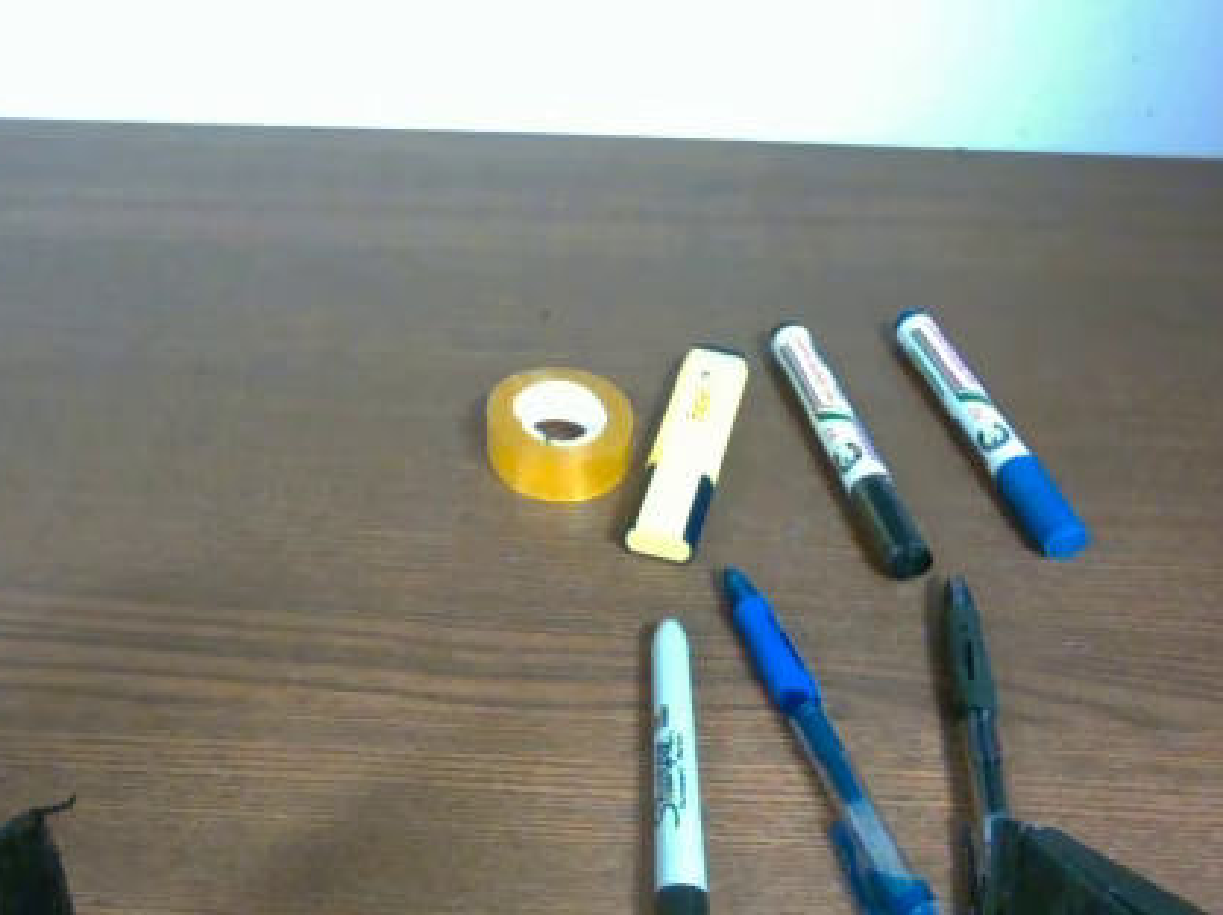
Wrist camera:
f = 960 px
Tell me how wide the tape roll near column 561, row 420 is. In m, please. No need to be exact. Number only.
0.05
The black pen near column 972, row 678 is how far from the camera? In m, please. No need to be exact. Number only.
0.28
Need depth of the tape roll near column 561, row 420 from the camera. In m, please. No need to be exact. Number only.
0.36
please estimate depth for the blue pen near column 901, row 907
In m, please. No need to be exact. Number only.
0.23
